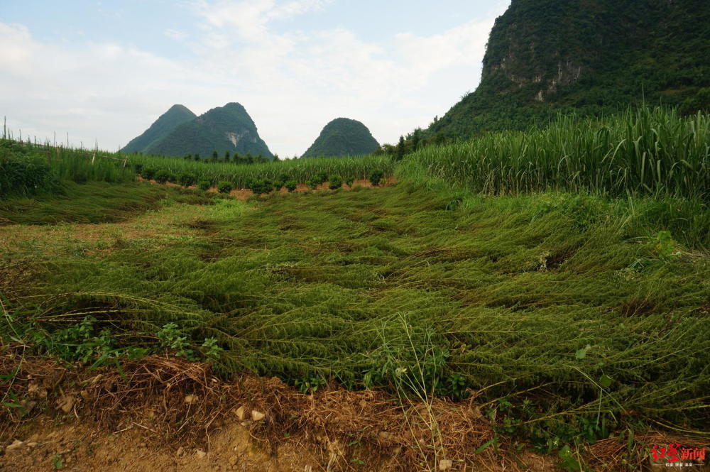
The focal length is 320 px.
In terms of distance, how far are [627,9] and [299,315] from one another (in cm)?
8274

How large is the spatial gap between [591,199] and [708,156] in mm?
1003

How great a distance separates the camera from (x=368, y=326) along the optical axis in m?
1.74

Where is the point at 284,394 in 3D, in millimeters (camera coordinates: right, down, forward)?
(-313, 704, 1431)

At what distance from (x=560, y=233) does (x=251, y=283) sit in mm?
2854

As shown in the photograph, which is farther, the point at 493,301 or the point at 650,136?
the point at 650,136

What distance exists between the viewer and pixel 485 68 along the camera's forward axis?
217 ft

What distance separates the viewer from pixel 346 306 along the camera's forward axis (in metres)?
2.01

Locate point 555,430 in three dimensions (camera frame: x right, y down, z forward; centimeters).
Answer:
(77, 75, 125)

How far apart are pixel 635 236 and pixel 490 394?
2492 mm

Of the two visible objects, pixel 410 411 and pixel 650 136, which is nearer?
pixel 410 411

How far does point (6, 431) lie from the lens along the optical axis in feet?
4.21

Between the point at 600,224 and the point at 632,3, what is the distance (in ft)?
269

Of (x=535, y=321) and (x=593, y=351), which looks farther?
(x=535, y=321)

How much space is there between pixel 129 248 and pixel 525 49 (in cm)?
7408

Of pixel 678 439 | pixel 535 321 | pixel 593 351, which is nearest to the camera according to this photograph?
pixel 678 439

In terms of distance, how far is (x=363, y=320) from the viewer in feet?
6.23

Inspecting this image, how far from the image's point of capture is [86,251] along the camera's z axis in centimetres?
328

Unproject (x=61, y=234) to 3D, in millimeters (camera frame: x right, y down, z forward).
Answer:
(-3785, -18, 4168)

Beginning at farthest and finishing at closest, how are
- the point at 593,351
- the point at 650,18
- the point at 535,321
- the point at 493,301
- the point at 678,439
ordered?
the point at 650,18
the point at 493,301
the point at 535,321
the point at 593,351
the point at 678,439

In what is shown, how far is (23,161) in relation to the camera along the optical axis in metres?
6.46

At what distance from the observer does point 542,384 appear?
4.54 ft

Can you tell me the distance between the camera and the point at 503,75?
60812 mm
